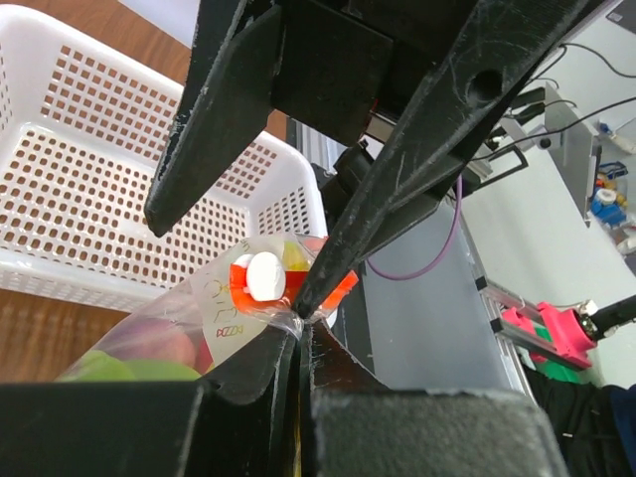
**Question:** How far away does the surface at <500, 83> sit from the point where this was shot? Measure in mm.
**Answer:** ~95 mm

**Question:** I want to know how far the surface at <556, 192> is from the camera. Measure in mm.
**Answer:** ~2431 mm

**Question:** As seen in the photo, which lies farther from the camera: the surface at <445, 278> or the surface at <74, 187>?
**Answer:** the surface at <445, 278>

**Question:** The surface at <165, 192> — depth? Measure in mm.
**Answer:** ~116 mm

